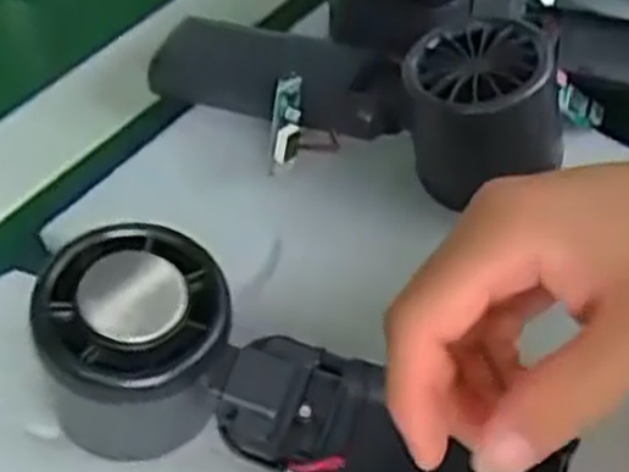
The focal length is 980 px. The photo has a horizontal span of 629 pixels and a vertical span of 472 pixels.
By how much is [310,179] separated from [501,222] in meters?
0.134

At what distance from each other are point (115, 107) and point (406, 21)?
137mm

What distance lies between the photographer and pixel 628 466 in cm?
30.8

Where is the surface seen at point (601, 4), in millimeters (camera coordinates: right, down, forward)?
(133, -108, 445)

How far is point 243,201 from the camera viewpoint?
375 mm

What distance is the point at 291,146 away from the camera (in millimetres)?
357

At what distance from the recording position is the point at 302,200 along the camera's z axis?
0.374 meters

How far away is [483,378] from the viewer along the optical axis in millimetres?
289

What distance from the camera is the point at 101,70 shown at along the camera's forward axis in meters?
0.437

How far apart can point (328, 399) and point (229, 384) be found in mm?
33

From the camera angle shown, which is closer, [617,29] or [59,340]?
[59,340]

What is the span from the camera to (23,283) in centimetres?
34.8

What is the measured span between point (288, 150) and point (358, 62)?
0.174 ft

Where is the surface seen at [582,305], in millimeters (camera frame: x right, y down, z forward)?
(71, 18, 256)

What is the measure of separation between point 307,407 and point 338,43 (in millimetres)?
159

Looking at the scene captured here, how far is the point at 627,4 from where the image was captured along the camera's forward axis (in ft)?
1.462

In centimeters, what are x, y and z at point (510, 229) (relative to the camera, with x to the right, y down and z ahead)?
(5.0, -0.2, 24.9)

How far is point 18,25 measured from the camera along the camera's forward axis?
50.8 centimetres

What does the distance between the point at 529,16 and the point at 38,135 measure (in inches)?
8.48
